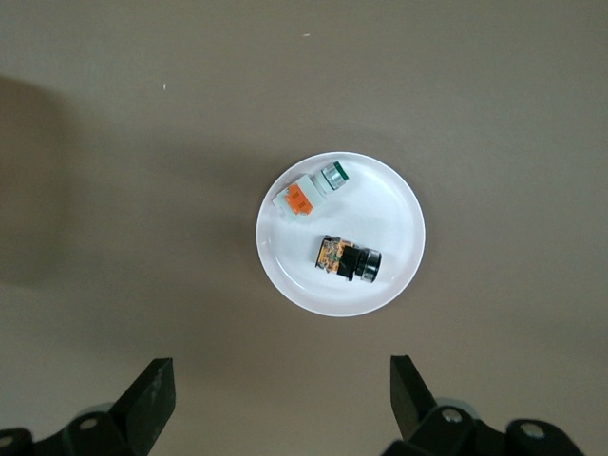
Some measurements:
Query: What advance is still needed to bring the fingertips level with the white plate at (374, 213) in cm? Number only.
Result: 25
Query: My fingers vs the white plate: how far apart, left to right in cm?
Result: 9 to the right
Query: Please tell me how far I should go up or down in the gripper's frame to center on the white plate. In cm, please.
Result: 5 up
